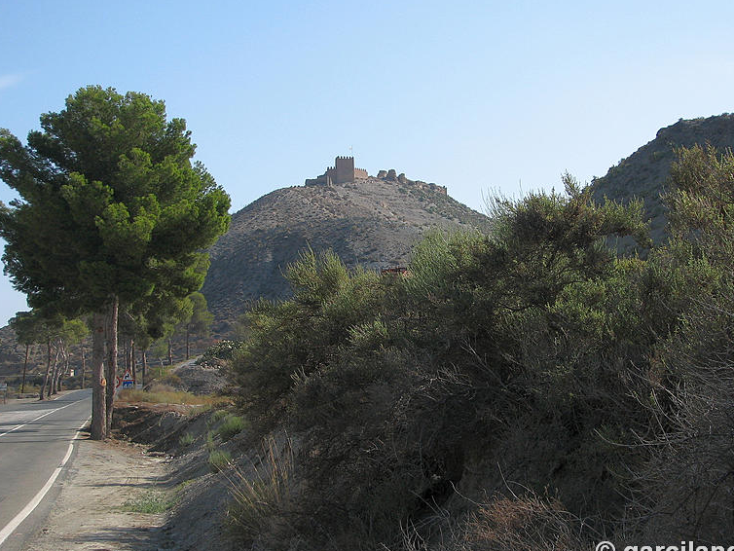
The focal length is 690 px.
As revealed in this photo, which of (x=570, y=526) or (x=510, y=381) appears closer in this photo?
(x=570, y=526)

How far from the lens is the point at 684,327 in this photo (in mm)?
5376

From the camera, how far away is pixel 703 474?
364cm

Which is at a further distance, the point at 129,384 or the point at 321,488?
the point at 129,384

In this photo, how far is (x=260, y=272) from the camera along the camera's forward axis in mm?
75972

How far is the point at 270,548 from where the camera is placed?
7.40 m

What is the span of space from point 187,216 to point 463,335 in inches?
698

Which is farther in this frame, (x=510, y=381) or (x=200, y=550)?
(x=200, y=550)

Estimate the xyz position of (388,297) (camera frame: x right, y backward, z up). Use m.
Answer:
(0.29, -9.21, -0.29)

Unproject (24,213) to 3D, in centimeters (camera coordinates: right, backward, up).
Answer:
(-1115, -2271, 201)

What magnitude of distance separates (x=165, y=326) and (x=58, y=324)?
32.7 ft

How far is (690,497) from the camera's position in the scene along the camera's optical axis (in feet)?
12.2

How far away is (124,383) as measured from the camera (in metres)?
29.1

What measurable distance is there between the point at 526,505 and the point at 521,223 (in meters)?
4.28

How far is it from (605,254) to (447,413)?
2.87 m

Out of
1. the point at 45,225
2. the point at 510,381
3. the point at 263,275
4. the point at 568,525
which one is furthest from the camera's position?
the point at 263,275

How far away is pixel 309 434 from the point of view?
773cm

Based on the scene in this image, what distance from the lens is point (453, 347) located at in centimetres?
724

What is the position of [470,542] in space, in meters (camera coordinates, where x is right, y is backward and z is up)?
(0.71, -4.69, -1.82)

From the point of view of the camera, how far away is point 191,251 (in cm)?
2427

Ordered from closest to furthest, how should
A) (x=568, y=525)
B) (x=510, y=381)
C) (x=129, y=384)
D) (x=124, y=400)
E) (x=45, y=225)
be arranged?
(x=568, y=525), (x=510, y=381), (x=45, y=225), (x=129, y=384), (x=124, y=400)

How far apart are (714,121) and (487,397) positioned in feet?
120

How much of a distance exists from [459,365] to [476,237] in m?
2.83
